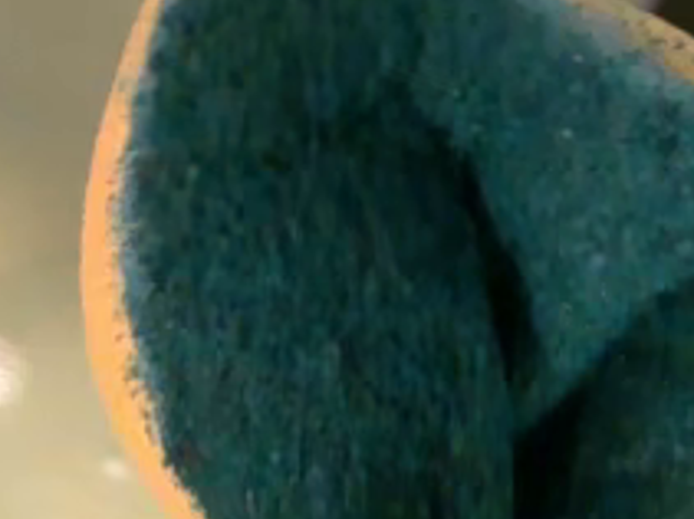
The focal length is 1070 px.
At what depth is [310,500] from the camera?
7.1 centimetres

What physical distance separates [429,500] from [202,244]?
0.075ft

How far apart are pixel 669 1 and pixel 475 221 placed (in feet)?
0.418

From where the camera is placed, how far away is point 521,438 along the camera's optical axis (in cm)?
7.6

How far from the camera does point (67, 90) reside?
0.185 m

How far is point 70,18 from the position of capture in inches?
7.29

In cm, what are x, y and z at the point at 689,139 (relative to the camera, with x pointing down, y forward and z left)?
(-0.8, 7.2, -2.4)

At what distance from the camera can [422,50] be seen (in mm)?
76

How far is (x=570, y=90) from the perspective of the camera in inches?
2.92

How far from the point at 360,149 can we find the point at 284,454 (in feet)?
0.070

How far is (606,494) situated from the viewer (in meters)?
0.074

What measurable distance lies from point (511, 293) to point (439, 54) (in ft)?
0.059

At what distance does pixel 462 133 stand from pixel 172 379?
0.026 m

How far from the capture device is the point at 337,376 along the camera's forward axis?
72 mm

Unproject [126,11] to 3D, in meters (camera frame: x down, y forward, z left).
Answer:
(-0.042, 0.186, 0.037)

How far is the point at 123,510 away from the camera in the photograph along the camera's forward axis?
0.187 meters

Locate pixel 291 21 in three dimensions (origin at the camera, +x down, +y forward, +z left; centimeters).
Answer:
(-1.6, 7.4, 0.4)
